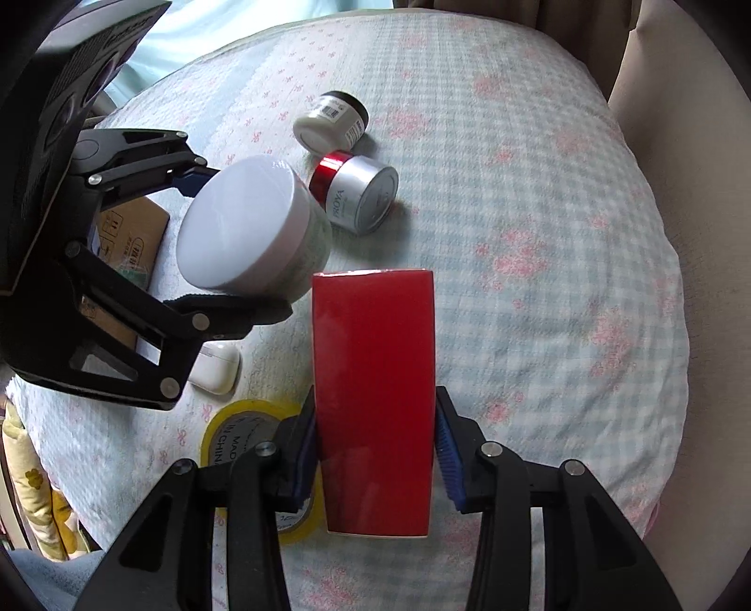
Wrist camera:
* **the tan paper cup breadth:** no tan paper cup in view
